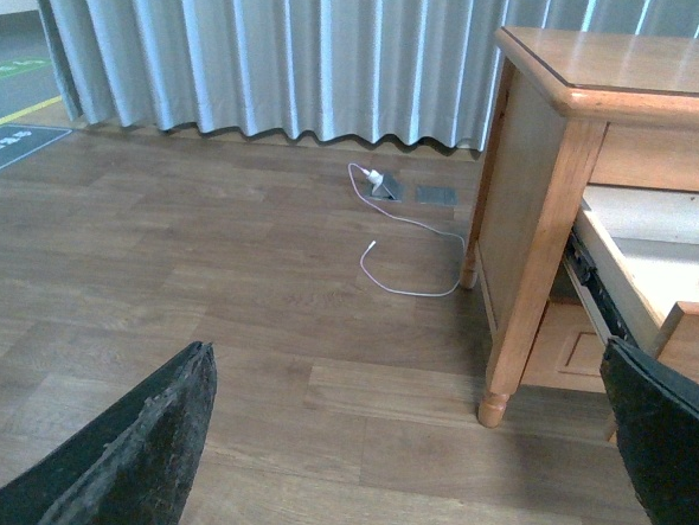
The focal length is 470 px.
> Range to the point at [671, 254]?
around 22.2 inches
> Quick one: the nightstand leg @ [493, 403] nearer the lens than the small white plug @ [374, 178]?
yes
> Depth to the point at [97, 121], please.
around 71.3 inches
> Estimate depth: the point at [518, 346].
around 24.0 inches
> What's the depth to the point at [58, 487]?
around 2.4 inches
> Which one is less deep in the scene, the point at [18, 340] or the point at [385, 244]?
the point at [18, 340]
